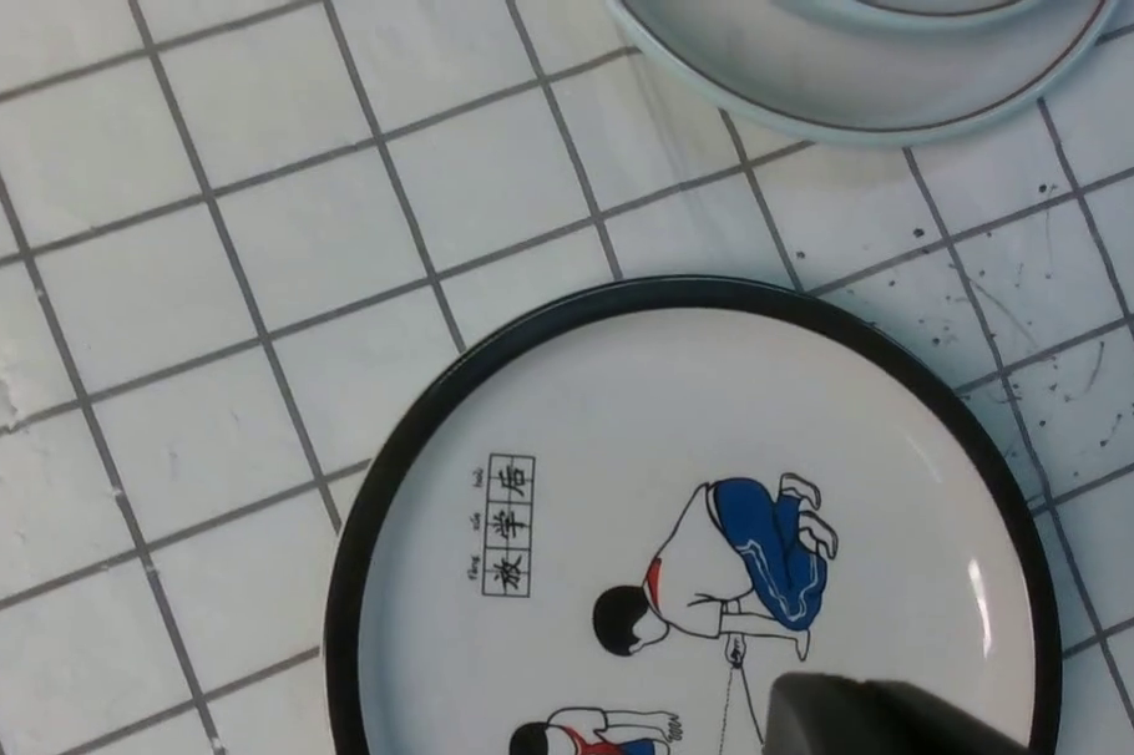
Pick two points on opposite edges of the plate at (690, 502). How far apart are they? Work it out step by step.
Actual size ~ 18.6 cm
Edges: (331, 590), (1050, 582)
Size in the image = sqrt((1050 - 331)**2 + (590 - 582)**2) = 719 px
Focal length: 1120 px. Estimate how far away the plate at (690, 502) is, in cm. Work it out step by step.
Distance = focal length * actual size / size in the image = 1120 * 18.6 / 719 = 29.0 cm
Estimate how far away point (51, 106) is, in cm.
28.6
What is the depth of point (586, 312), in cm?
28.6
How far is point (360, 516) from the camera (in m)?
0.273
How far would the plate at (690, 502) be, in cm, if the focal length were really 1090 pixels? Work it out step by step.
Distance = focal length * actual size / size in the image = 1090 * 18.6 / 719 = 28.2 cm
